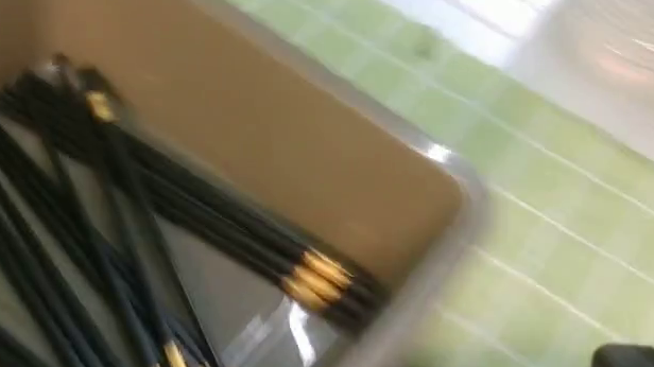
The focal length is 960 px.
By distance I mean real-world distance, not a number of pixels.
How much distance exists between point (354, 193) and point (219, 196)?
0.251 feet

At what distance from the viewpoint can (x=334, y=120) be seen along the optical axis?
47.4cm

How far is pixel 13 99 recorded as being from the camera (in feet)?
1.72

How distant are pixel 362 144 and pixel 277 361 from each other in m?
0.11

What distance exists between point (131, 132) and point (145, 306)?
0.11 metres

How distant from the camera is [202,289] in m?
0.48

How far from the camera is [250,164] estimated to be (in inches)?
20.15

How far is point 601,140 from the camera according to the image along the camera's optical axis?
1.974 feet

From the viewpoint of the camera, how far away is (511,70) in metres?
0.62

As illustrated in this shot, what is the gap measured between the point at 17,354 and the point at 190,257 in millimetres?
98

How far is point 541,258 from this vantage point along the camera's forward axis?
1.780 ft

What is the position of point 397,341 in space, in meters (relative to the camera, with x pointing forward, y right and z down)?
(0.389, 0.028, 0.064)

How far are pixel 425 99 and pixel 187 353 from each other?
23.1 centimetres

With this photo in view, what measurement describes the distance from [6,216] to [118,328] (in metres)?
0.08

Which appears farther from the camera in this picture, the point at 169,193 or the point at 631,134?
the point at 631,134

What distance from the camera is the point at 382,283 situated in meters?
0.49

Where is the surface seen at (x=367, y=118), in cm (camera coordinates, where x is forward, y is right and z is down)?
(46.1, 2.0, -3.2)

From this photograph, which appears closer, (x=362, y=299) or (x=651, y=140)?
(x=362, y=299)

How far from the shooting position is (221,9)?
1.571 feet

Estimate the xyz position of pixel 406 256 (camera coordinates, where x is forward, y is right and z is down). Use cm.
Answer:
(47.9, 3.9, 3.6)
